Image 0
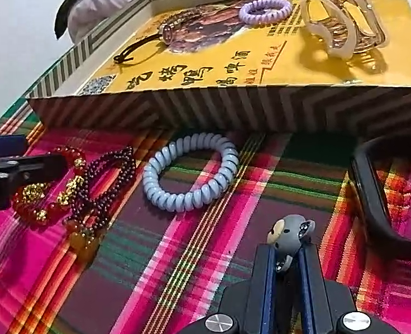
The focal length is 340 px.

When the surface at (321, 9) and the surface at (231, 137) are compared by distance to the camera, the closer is the surface at (231, 137).
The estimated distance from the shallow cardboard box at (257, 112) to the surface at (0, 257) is 20 cm.
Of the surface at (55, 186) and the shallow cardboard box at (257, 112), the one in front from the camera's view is the shallow cardboard box at (257, 112).
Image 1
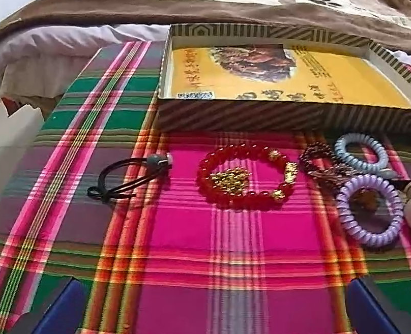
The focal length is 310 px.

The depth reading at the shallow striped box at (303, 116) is 27 cm.
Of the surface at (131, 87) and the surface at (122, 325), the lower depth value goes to the surface at (122, 325).
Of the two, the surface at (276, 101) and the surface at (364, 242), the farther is the surface at (276, 101).
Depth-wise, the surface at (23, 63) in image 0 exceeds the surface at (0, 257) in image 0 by 109 cm.
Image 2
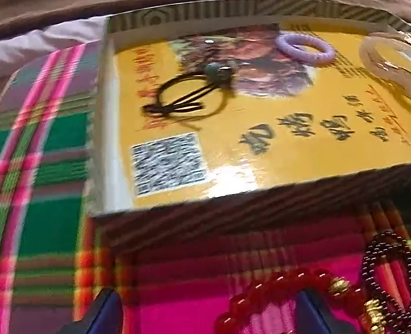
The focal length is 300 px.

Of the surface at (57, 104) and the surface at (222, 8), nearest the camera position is the surface at (57, 104).
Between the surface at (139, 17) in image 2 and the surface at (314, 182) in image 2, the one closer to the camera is the surface at (314, 182) in image 2.
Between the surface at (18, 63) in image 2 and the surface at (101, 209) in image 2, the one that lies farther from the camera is the surface at (18, 63) in image 2.
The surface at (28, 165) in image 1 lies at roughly 25 cm from the camera.
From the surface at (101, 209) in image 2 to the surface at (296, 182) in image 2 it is 8 cm.
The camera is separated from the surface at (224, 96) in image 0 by 18 cm.
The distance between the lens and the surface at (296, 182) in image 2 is 11 cm.
